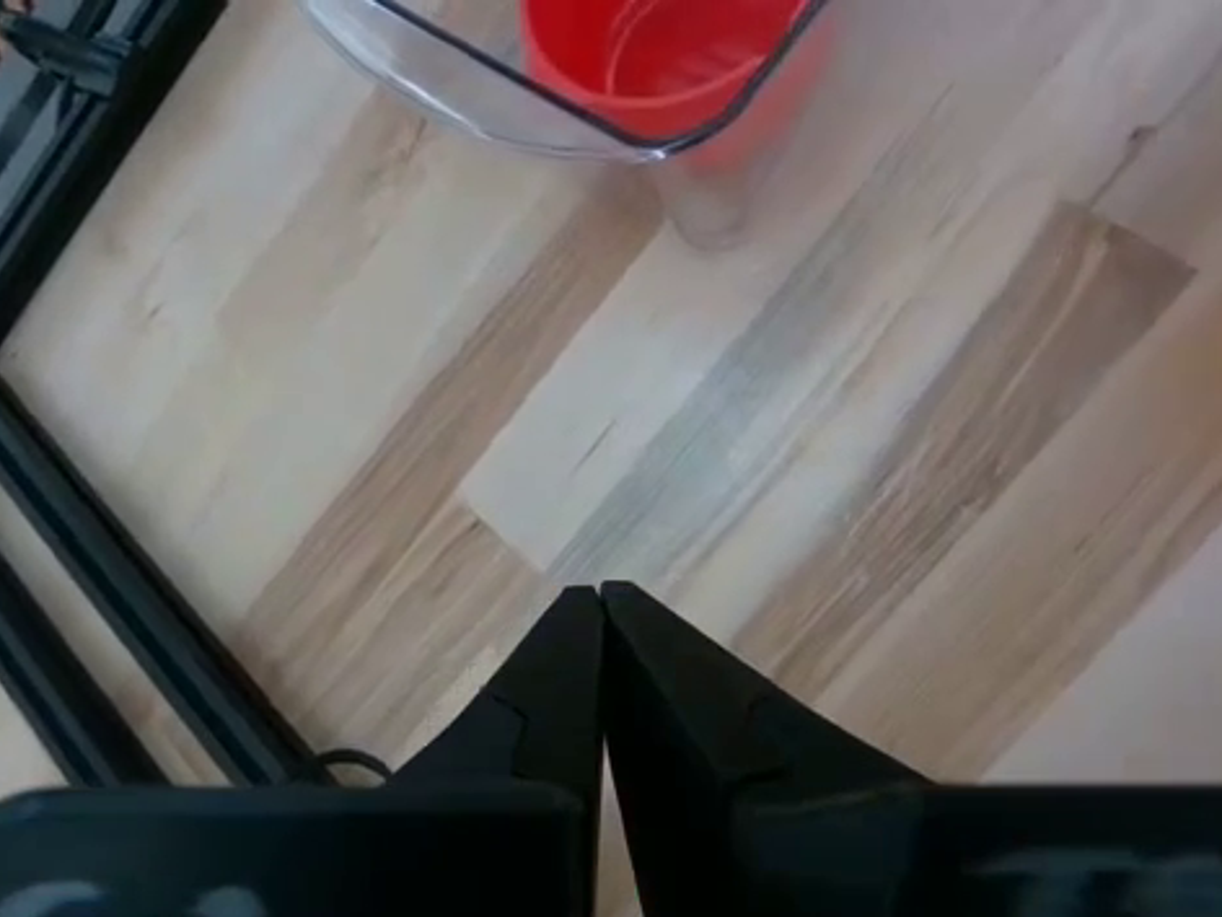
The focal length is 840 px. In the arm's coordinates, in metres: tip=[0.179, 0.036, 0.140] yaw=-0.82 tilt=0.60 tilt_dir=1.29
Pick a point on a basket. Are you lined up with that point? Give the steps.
Basket: at (537, 104)
Going straight down, the gripper lands at: (724, 613)
Gap right in the image ≈ -0.025 m
Gap up in the image ≈ 0.114 m
Image right, in the arm's axes = (cos(yaw), sin(yaw)) = (cos(-0.82), sin(-0.82)) = (0.682, -0.731)
Image up, in the arm's axes = (-sin(yaw), cos(yaw)) = (0.731, 0.682)
Move = gap right * image right + gap up * image up = -0.025 * (0.682, -0.731) + 0.114 * (0.731, 0.682) = (0.066, 0.096) m
Goal = tip + move = (0.179, 0.036) + (0.066, 0.096) = (0.245, 0.132) m
Length of the move = sqrt(0.066^2 + 0.096^2) = 0.116 m
Lined up (within 0.02 m)? 0.116 >= 0.02, so no
